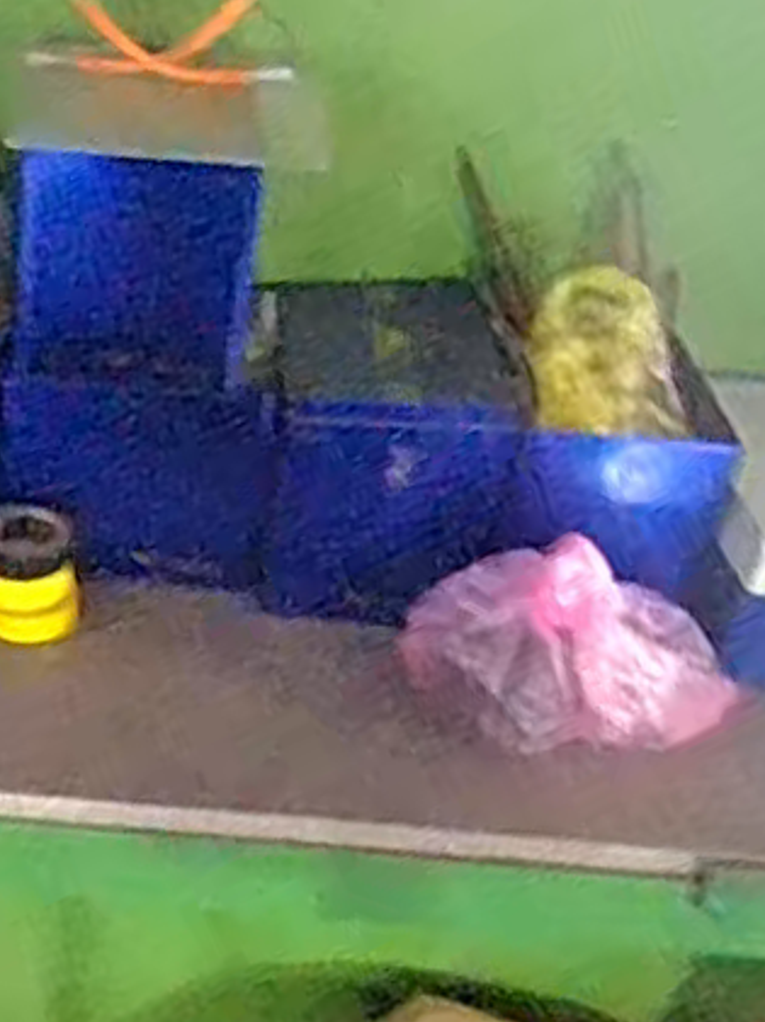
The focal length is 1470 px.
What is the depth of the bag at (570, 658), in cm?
76.0
